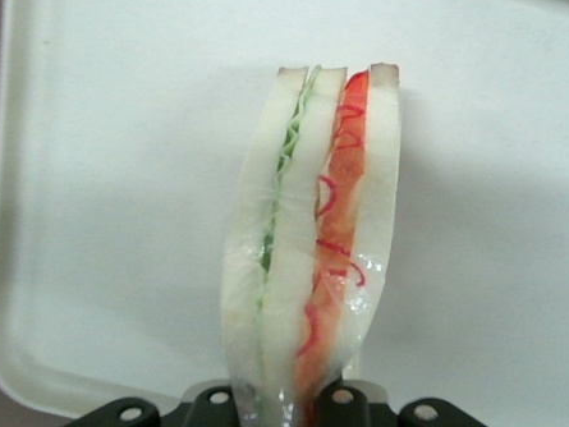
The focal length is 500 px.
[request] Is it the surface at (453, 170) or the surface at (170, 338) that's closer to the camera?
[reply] the surface at (453, 170)
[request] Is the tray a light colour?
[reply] Yes, it is.
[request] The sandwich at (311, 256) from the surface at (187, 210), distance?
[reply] ~0.129 m
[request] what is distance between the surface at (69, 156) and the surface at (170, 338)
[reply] ~0.105 m
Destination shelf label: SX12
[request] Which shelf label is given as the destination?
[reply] SX12
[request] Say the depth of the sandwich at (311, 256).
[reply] ~0.133 m
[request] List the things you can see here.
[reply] Sandwich, tray, gripper fingers
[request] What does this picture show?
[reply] A robot gripper with black fingers is at a wrapped sandwich with green and orange-red fillings, above a white tray.
